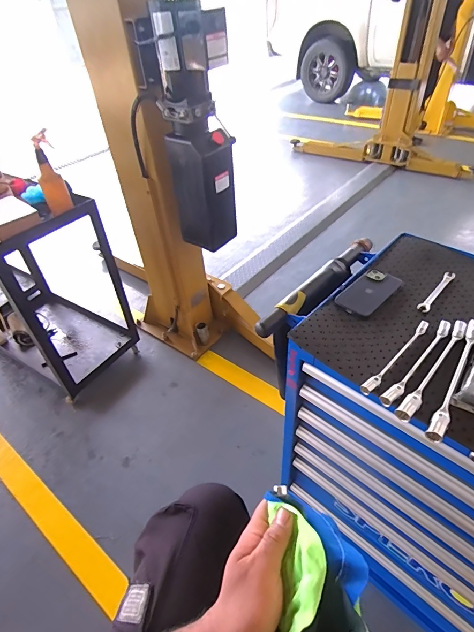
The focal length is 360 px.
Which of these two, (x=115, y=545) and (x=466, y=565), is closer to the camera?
(x=466, y=565)

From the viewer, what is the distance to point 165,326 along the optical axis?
205.1cm

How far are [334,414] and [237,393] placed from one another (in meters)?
0.998

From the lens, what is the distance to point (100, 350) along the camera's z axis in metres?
2.019

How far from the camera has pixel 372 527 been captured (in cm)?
88.8

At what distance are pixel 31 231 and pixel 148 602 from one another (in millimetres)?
1324

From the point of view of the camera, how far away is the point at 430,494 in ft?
2.337

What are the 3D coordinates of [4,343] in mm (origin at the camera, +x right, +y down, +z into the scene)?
(-1290, 157, 2025)

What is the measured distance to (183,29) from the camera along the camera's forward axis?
1040mm

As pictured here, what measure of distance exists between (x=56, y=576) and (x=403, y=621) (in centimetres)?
118.6

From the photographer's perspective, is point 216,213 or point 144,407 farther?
point 144,407

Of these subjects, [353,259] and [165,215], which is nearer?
[353,259]

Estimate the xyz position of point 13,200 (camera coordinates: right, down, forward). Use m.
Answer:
(-0.853, -0.437, 1.415)

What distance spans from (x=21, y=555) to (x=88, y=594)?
0.312 m

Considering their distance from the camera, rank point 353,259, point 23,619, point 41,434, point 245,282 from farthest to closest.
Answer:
point 245,282 → point 41,434 → point 23,619 → point 353,259

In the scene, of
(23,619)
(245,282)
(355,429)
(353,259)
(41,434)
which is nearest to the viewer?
(355,429)

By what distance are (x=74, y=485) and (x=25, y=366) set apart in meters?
0.795

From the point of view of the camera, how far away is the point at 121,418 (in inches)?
67.44

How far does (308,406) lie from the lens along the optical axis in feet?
2.582

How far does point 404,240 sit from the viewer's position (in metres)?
0.882

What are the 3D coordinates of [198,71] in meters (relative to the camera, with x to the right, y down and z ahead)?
(-0.114, -0.729, 1.119)

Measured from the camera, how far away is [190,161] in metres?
1.318

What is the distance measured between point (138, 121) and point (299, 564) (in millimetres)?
1385
